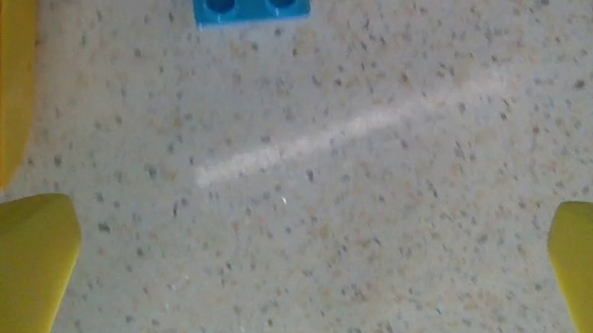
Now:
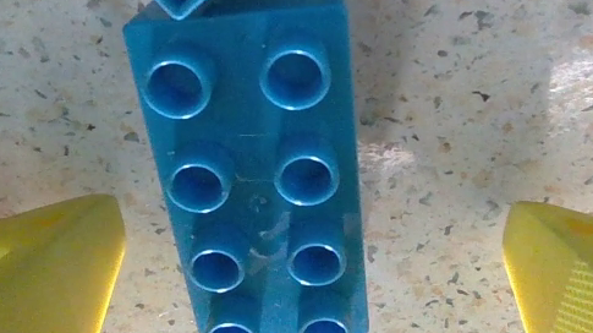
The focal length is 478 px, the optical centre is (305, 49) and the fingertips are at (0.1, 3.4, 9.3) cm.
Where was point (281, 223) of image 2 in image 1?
out of view
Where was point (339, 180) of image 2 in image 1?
out of view
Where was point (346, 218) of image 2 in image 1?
out of view
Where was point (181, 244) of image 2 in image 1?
out of view
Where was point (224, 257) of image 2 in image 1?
out of view
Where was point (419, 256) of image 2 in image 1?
[342, 3]
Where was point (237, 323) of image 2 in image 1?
out of view
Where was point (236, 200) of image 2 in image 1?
out of view
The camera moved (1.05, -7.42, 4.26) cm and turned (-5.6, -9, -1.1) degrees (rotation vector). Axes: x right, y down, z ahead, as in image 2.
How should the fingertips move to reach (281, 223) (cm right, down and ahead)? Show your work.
Match in image 1: out of view, so can't triangulate
Depth ≈ 7.6 cm
Right of the camera = (x − centre x) × depth / focal length = (281 − 305) × 7.6 / 478 = -0.4 cm
Down from the camera = (y − centre y) × depth / focal length = (223 − 49) × 7.6 / 478 = 2.8 cm
Offset = (right, down, depth) − fingertips = (-0.4, 2.8, 7.6) − (0.1, 3.4, 9.3) = (-0.5, -0.6, -1.7) cm
Would the fingertips close on that exact spot? maybe
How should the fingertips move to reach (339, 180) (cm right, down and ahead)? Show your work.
Match in image 1: out of view, so can't triangulate
Depth ≈ 7.3 cm
Right of the camera = (x − centre x) × depth / focal length = (339 − 305) × 7.3 / 478 = 0.5 cm
Down from the camera = (y − centre y) × depth / focal length = (180 − 49) × 7.3 / 478 = 2.0 cm
Offset = (right, down, depth) − fingertips = (0.5, 2.0, 7.3) − (0.1, 3.4, 9.3) = (0.4, -1.4, -2.0) cm
Would the fingertips close on that exact spot? no
